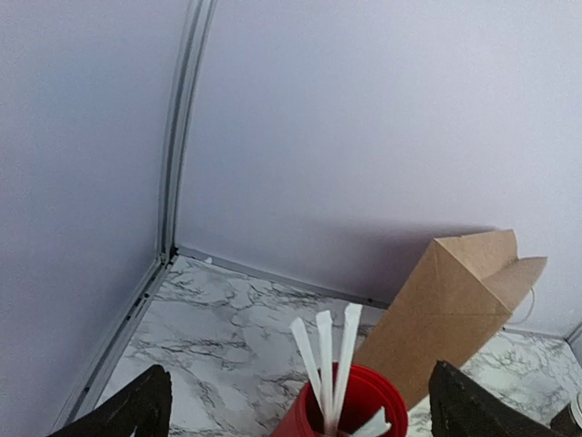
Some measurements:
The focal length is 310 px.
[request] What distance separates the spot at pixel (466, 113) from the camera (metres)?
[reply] 0.426 m
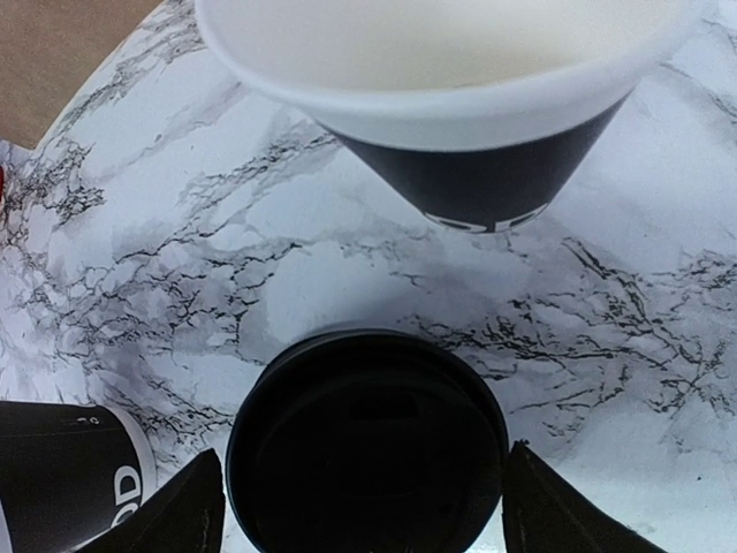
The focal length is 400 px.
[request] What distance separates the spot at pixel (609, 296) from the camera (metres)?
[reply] 0.122 m
